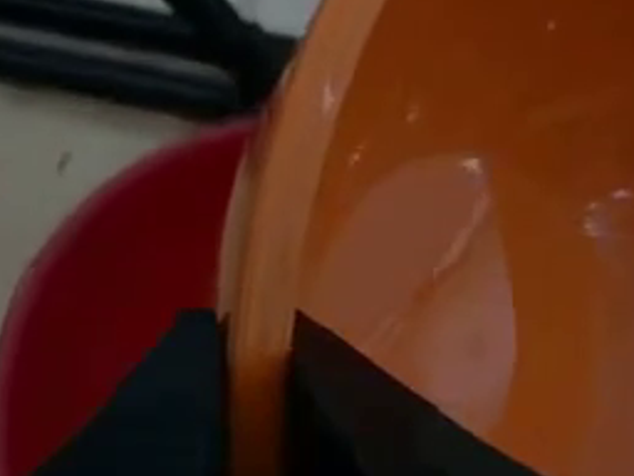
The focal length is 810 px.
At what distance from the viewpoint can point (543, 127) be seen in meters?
0.167

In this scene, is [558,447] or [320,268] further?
[558,447]

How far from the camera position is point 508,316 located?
16.5 cm

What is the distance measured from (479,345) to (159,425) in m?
0.100

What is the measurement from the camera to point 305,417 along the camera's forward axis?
8.4cm

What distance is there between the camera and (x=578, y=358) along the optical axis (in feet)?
0.563

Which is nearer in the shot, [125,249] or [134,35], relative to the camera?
[125,249]

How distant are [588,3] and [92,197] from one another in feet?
0.663

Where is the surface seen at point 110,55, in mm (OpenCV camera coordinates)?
(-122, -108, 458)

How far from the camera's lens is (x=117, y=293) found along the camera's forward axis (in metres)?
0.308

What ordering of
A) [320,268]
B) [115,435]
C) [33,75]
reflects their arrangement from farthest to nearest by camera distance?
[33,75] → [320,268] → [115,435]

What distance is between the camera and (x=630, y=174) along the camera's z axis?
0.177m

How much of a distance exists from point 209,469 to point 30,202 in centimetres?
36.8

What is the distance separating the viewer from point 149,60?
0.460 meters

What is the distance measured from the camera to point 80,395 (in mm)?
284

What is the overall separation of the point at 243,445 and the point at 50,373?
0.674 feet

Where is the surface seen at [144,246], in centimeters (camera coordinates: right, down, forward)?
(-7.0, 0.4, 31.8)

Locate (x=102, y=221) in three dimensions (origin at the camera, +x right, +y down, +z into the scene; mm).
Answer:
(-84, -6, 304)

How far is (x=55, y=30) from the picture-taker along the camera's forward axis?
0.456 meters

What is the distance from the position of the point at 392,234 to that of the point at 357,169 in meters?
0.015

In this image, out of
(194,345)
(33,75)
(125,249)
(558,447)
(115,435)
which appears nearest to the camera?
(115,435)

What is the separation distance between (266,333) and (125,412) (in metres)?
0.022

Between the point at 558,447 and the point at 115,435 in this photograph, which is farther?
the point at 558,447
